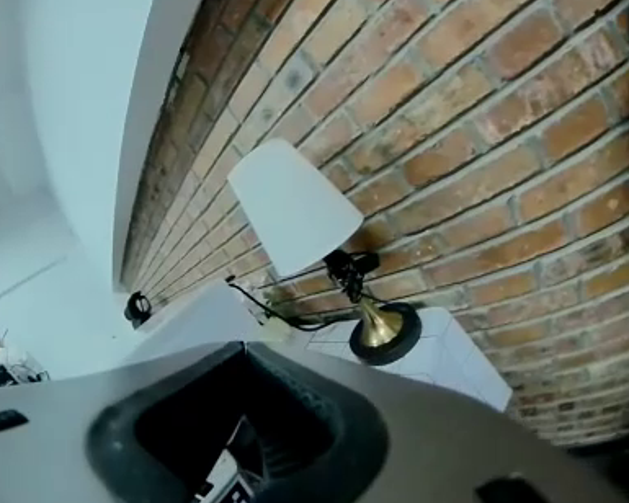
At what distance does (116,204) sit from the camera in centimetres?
71.8

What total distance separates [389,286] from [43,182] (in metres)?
3.661

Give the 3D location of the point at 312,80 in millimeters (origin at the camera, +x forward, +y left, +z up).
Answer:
(344, -10, 268)

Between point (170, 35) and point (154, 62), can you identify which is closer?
point (170, 35)

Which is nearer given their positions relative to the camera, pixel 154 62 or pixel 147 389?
pixel 147 389

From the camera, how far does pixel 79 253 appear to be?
208.4 cm

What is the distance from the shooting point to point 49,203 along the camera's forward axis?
1906mm

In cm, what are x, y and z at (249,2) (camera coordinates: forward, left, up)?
(28.8, 8.1, 42.1)

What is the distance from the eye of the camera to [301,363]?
93mm

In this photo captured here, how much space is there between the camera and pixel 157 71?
0.351 meters

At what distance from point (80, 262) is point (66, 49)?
2.764m

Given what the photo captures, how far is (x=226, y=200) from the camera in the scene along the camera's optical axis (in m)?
0.599

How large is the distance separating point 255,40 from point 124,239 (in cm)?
132.2

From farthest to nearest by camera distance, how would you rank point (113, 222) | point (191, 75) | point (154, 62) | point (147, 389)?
1. point (113, 222)
2. point (191, 75)
3. point (154, 62)
4. point (147, 389)

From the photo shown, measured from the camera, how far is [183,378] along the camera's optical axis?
0.229 ft

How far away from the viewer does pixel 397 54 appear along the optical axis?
27.8 centimetres

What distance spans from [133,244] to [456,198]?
160.1 centimetres

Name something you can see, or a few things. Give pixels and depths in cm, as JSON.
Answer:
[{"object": "lamp", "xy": [299, 208], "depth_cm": 32.5}]
